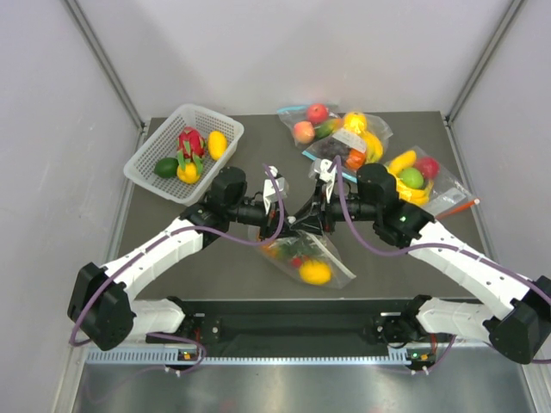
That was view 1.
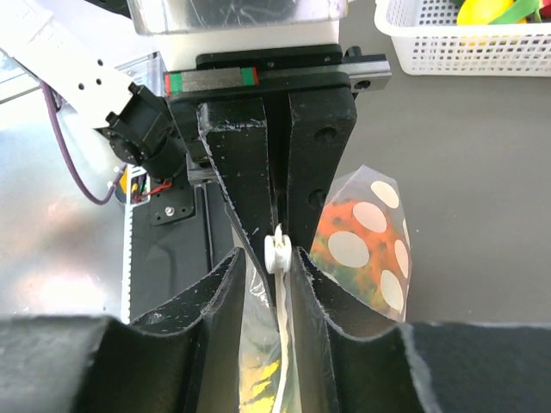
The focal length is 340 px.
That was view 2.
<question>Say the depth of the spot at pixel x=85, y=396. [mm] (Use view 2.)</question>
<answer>Maybe 29 mm.</answer>
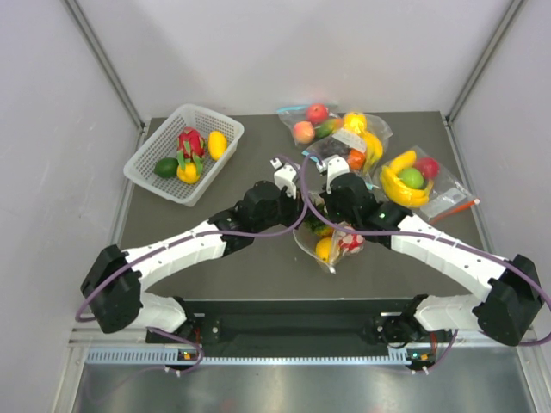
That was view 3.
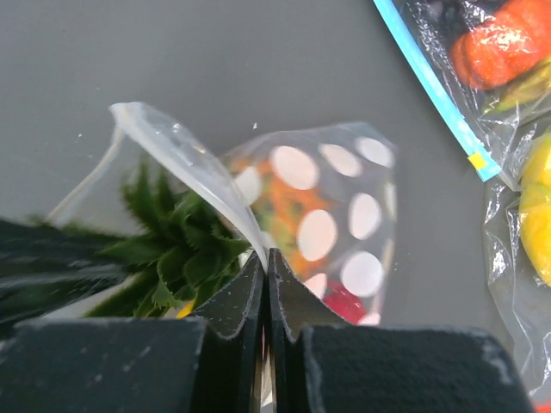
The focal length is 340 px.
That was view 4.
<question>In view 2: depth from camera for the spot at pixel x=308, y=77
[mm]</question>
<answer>Roughly 109 mm.</answer>
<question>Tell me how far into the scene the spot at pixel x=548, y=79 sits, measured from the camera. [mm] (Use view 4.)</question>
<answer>About 268 mm.</answer>
